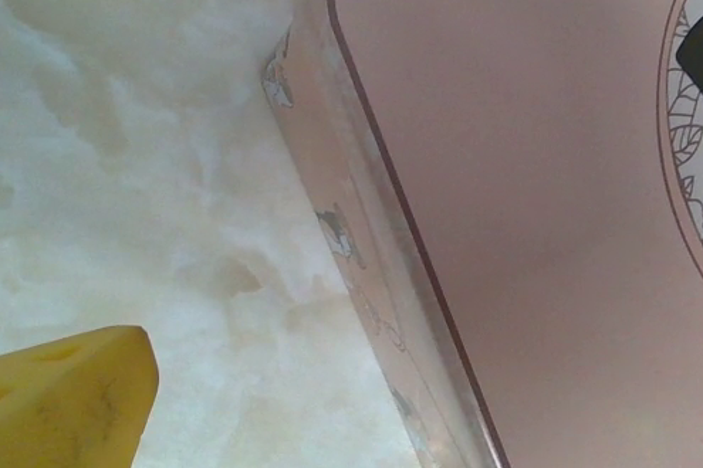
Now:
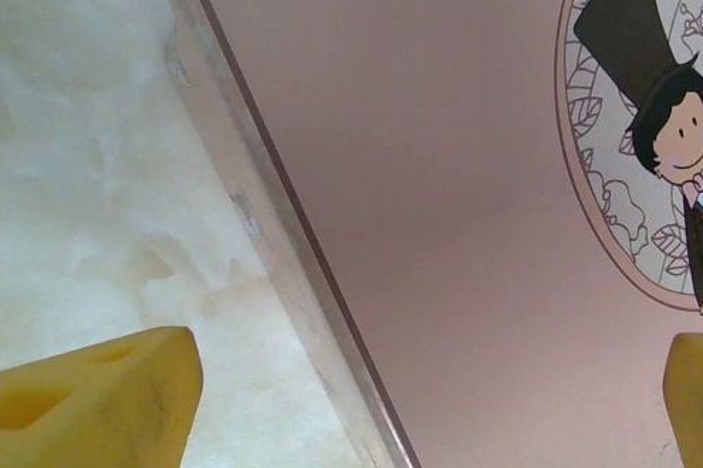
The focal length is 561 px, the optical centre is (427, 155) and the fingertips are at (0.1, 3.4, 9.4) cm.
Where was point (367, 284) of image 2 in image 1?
[474, 304]
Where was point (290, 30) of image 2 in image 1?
[410, 54]
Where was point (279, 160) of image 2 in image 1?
[396, 179]
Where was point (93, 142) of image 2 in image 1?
[193, 157]
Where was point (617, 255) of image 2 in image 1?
out of view
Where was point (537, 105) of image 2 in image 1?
[639, 132]
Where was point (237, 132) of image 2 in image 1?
[358, 149]
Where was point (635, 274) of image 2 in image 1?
out of view
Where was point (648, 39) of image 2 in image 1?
out of view
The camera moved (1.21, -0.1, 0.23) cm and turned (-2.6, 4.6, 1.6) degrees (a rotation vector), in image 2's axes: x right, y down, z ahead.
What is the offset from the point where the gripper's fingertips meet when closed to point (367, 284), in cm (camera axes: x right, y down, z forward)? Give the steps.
In image 1: (474, 304)
Lens distortion: small
Without the rotation = (474, 304) rotated by (2.6, -4.6, -1.6) degrees = (432, 276)
Parallax in x = 432 − 367 = 65 px
Pixels from centre = 432 − 427 = 5 px
Depth = (focal length × move right − pixels from centre × move ahead) ÷ parallax = (561 × 1.21 − 5 × 0.23) ÷ 65 = (678.81 − 1.15) ÷ 65 = 677.66 ÷ 65 = 10.4 cm
Right of the camera = (x − centre x) × depth ÷ focal length = (367 − 427) × 10.4 ÷ 561 = -1.1 cm
Down from the camera = (y − centre y) × depth ÷ focal length = (284 − 155) × 10.4 ÷ 561 = 2.4 cm
Offset = (right, down, depth) − fingertips = (-1.1, 2.4, 10.4) − (0.1, 3.4, 9.4) = (-1.2, -1.0, 1.0) cm
Between the fingers? maybe
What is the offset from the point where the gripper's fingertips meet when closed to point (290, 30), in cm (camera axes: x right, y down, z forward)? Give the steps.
In image 1: (410, 54)
Lens distortion: small
Without the rotation = (410, 54) rotated by (2.6, -4.6, -1.6) degrees = (361, 28)
Parallax in x = 361 − 290 = 71 px
Pixels from centre = 361 − 427 = -66 px
Depth = (focal length × move right − pixels from centre × move ahead) ÷ parallax = (561 × 1.21 − (-66) × 0.23) ÷ 71 = (678.81 − (-15.18)) ÷ 71 = 693.99 ÷ 71 = 9.8 cm
Right of the camera = (x − centre x) × depth ÷ focal length = (290 − 427) × 9.8 ÷ 561 = -2.4 cm
Down from the camera = (y − centre y) × depth ÷ focal length = (30 − 155) × 9.8 ÷ 561 = -2.2 cm
Offset = (right, down, depth) − fingertips = (-2.4, -2.2, 9.8) − (0.1, 3.4, 9.4) = (-2.5, -5.6, 0.4) cm
Between the fingers? no
